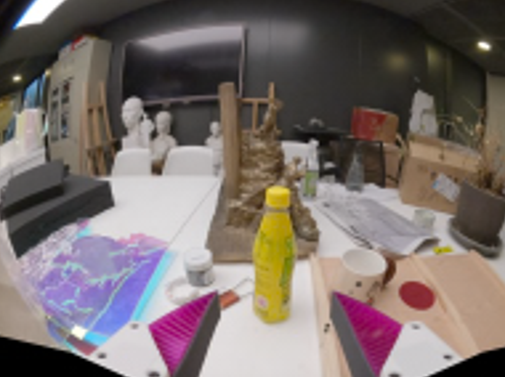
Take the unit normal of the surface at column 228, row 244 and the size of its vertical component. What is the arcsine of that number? ~89 deg
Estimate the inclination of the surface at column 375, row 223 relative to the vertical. ~85 deg
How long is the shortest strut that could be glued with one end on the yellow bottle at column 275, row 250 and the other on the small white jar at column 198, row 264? ~11.8 cm
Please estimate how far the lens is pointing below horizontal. ~19 deg
